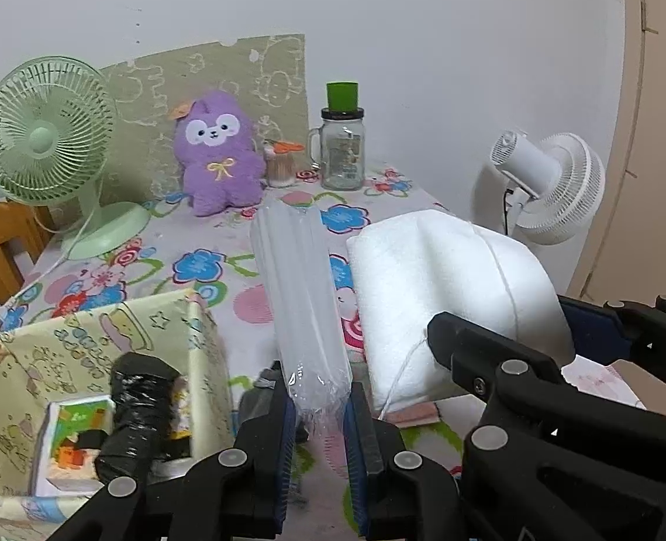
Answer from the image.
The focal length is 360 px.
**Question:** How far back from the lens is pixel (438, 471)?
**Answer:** About 6.7 centimeters.

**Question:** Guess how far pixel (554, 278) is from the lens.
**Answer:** About 123.4 centimeters.

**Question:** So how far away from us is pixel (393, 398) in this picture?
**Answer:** About 12.2 centimeters.

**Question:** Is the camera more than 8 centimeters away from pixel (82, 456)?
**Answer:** Yes.

